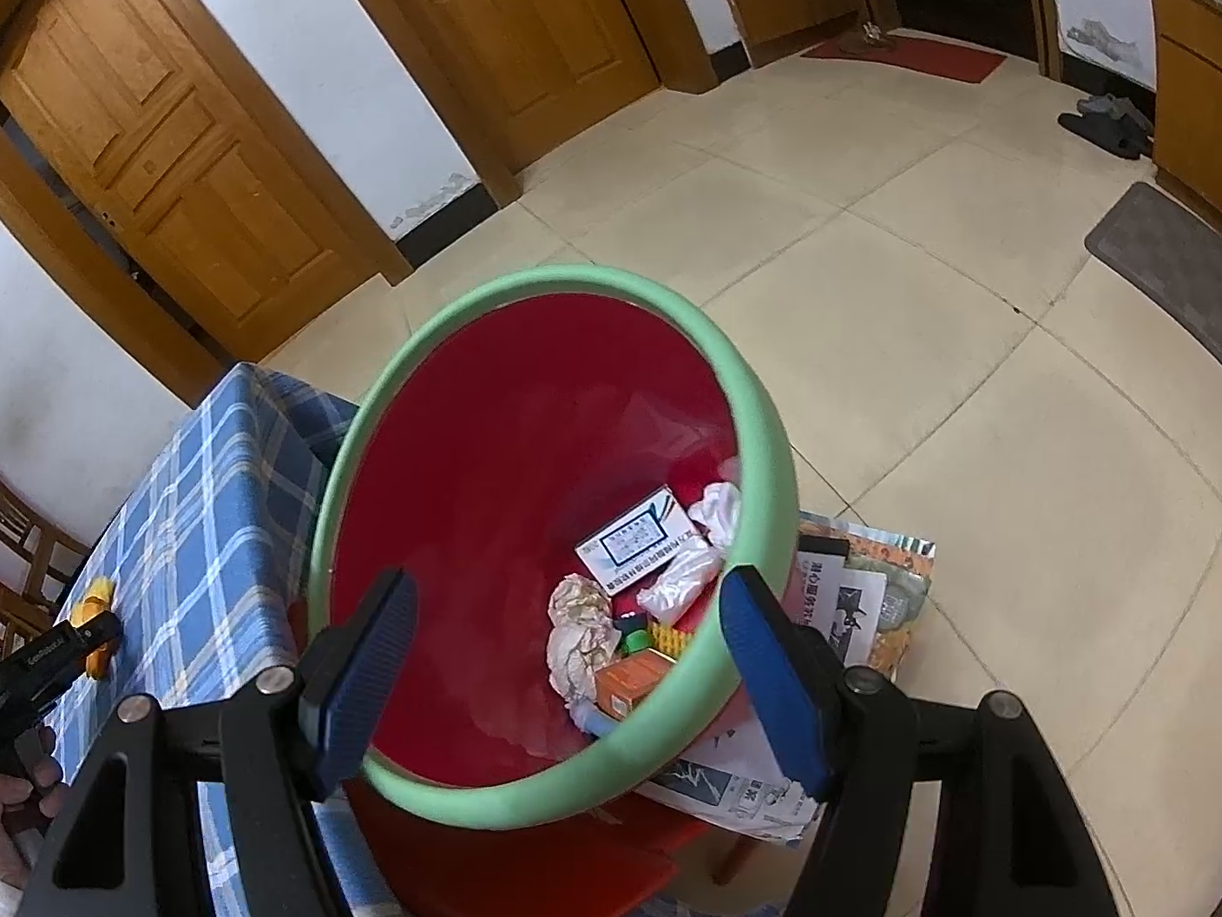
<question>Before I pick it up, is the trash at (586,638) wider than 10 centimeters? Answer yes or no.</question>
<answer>No</answer>
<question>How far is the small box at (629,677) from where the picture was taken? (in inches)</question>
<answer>Roughly 12.6 inches from the viewpoint.</answer>
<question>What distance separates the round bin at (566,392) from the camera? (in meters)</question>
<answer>0.317 meters.</answer>
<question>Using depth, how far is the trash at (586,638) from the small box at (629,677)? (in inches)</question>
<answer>Just about 1.9 inches.</answer>
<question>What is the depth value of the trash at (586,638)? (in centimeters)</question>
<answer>About 35.6 centimeters from the camera.</answer>
